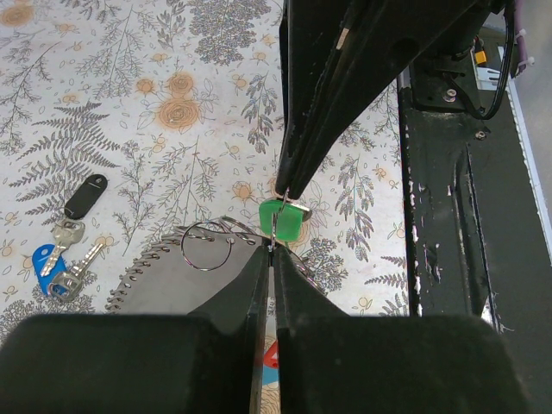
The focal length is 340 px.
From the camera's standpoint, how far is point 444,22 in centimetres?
8.4

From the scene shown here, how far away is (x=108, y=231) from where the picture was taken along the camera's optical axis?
0.967ft

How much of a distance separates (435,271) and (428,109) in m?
0.18

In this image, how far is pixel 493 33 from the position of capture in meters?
0.41

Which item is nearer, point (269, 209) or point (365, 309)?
point (269, 209)

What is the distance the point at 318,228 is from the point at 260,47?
0.772 ft

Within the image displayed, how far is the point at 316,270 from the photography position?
285 millimetres

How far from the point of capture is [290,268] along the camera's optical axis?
0.12 m

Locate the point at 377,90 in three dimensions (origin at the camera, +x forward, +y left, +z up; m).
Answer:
(0.106, -0.031, 0.038)

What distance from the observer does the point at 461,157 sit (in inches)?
13.09

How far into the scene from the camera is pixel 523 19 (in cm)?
40.7

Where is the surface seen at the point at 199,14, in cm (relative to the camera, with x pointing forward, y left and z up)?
(41.6, 9.8, 24.7)

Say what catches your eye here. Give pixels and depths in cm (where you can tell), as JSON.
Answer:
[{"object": "black base rail", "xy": [466, 216], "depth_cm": 30.7}, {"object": "blue key", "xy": [47, 259], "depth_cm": 28.0}, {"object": "green key", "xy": [285, 220], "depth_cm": 15.2}, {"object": "keyring", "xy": [206, 247]}]

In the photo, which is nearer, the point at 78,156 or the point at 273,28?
the point at 78,156

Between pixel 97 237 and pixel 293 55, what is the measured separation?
26.0 centimetres

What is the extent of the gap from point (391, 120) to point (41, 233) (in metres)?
0.35

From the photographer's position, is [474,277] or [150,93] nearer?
[474,277]

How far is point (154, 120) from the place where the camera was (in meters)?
0.35
